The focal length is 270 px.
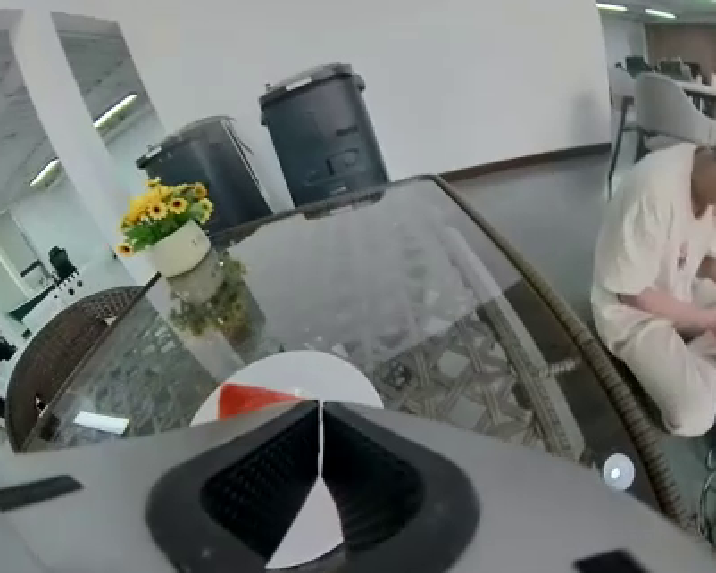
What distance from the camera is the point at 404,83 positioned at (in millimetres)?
1690

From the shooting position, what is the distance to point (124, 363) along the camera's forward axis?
0.282m

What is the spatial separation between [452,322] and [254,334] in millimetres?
202

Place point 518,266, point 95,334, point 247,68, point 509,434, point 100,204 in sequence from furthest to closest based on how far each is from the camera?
point 247,68, point 100,204, point 95,334, point 518,266, point 509,434

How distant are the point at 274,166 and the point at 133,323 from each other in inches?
76.82

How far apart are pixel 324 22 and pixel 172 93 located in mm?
1293

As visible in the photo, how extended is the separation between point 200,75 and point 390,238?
2.226 metres

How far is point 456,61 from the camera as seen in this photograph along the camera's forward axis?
1.598 metres

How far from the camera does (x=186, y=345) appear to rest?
28.8cm

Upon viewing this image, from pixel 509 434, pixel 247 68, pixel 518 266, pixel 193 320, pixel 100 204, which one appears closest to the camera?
pixel 509 434

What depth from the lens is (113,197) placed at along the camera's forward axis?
119.9 centimetres

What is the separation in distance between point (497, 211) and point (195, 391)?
6.334 ft

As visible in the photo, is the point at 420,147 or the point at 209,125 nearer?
the point at 209,125

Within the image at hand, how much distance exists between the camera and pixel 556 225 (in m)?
1.443

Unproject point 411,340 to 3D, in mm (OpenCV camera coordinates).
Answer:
(46, 46, 231)

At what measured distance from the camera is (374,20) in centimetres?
139.3

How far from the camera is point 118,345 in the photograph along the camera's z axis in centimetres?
31.8

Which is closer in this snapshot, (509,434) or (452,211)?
(509,434)

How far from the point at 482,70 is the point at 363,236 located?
87.70 inches

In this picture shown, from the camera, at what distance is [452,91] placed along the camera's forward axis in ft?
5.716

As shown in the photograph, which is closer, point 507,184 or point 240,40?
point 240,40

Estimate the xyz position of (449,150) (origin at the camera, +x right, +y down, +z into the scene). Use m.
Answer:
(0.774, -1.101, 2.036)

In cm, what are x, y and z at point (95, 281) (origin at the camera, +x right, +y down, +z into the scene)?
(-352.5, -0.3, 266.5)
